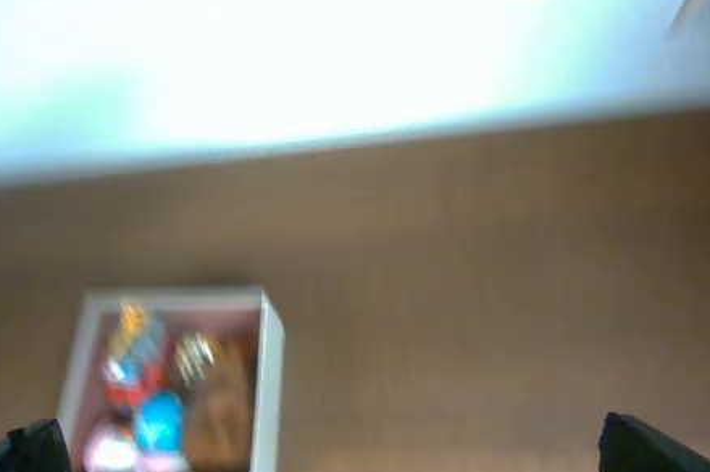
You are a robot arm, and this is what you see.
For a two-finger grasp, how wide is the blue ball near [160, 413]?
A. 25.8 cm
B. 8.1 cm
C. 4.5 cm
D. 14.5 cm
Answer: C
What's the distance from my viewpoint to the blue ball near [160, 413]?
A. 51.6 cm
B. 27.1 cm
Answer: A
